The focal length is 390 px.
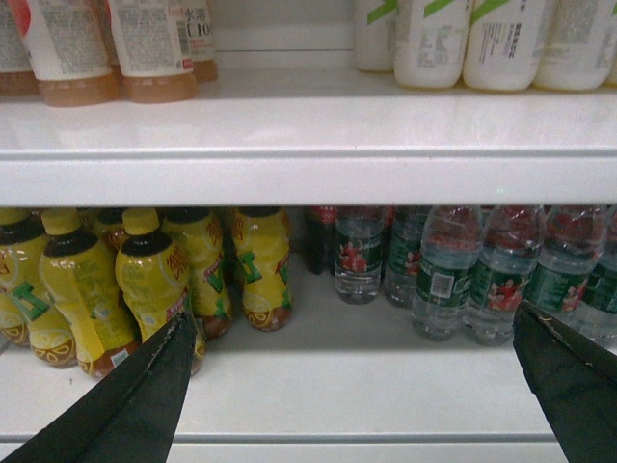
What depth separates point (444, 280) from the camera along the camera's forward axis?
0.440 m

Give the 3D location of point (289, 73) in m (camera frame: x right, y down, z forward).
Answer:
(-0.034, -0.209, 0.479)

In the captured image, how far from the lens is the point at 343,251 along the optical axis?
20.27 inches

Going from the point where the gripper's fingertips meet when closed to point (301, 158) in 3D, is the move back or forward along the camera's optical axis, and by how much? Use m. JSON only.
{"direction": "forward", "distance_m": 0.134}

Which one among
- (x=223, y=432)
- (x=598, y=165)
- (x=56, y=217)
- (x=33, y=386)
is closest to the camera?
(x=598, y=165)

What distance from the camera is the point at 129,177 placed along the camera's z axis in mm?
239

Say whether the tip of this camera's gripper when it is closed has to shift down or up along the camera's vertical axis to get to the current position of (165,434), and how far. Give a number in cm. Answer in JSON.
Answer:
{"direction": "down", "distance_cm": 1.9}

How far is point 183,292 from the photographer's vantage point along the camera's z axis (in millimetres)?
386

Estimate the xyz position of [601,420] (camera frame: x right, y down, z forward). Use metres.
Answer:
(0.055, 0.035, 0.075)

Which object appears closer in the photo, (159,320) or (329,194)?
(329,194)

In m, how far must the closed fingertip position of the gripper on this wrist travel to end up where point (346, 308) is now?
0.458

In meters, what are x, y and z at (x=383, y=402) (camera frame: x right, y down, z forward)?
(0.072, 0.175, 0.419)

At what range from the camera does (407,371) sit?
0.455 m

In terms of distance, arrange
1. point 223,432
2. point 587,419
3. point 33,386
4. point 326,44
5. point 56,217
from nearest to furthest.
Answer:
point 587,419 → point 56,217 → point 223,432 → point 33,386 → point 326,44

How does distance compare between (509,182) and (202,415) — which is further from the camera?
(202,415)

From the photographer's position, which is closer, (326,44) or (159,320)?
(159,320)

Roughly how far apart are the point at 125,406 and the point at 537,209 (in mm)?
426

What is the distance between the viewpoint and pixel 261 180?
237mm

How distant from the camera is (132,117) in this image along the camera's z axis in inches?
12.12

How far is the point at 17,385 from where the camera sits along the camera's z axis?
17.03 inches

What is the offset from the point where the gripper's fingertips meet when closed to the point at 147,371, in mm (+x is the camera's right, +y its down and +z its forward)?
(-42, 3, -24)

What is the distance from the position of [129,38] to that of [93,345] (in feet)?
0.985

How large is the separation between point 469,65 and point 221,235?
12.28 inches

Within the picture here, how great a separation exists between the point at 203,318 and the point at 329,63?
1.220 feet

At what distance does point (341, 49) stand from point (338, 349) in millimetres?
391

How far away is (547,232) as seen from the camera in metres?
0.415

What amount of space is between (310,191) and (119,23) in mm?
226
